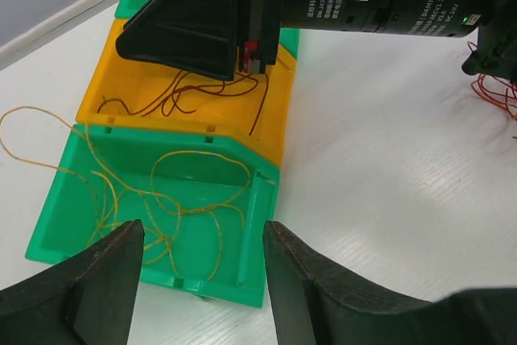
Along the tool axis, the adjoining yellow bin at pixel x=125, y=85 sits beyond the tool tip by 9.4 in.
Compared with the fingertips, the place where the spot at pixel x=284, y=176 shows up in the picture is higher.
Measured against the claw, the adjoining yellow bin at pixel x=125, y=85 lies left.
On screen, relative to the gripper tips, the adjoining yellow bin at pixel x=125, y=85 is higher.
